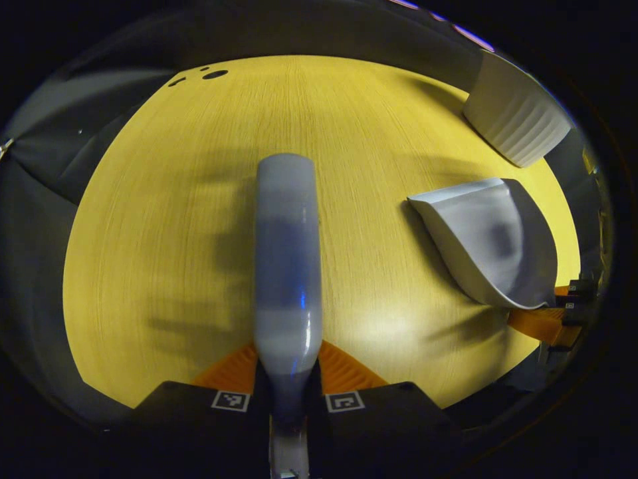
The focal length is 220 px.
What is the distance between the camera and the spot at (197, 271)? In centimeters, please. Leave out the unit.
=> 14.5
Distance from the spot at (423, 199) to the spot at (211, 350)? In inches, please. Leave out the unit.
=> 9.6
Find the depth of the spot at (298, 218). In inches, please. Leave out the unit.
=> 4.8
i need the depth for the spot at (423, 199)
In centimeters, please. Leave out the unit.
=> 19.3
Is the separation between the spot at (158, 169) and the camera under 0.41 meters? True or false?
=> true
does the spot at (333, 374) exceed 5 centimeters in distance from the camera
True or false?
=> true
